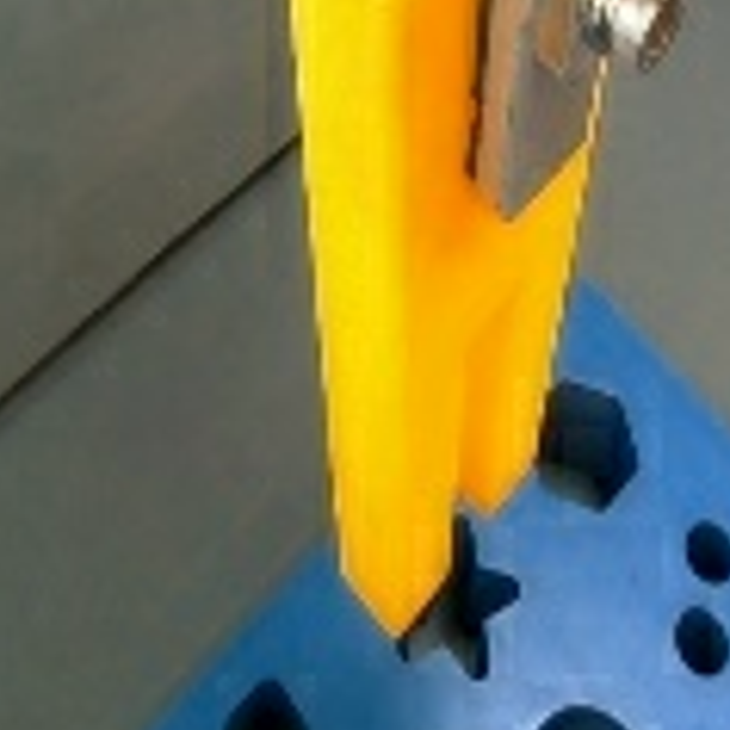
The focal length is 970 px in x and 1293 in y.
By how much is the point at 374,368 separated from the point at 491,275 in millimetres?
24

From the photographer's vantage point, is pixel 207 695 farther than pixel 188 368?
No

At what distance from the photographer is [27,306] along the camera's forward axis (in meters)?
0.424

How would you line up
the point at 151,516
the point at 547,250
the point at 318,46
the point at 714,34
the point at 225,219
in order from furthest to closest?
the point at 714,34 → the point at 225,219 → the point at 151,516 → the point at 547,250 → the point at 318,46

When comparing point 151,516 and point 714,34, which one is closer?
point 151,516

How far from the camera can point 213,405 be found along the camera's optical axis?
42.8 centimetres

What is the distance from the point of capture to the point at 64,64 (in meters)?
0.422

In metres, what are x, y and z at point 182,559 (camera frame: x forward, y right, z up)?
(0.398, -0.073, -0.059)

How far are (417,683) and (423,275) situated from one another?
199 mm

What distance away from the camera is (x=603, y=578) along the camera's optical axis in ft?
1.126

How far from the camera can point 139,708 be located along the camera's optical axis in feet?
1.226

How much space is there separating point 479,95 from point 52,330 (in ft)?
1.100

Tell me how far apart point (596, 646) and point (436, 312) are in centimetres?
20.1

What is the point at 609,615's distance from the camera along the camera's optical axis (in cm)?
33.7

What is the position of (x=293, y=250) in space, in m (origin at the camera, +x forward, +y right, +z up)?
(0.462, -0.033, 0.041)

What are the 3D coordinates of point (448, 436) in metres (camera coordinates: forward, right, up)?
(0.193, 0.017, -0.010)

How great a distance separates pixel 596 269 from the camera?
18.17 inches

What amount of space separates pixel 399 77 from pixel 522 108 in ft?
0.059

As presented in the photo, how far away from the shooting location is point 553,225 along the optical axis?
0.573ft

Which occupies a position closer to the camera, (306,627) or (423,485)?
(423,485)

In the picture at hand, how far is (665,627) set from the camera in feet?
1.102

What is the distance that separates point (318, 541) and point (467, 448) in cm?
18.4

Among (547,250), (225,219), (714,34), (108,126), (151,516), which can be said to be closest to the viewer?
(547,250)
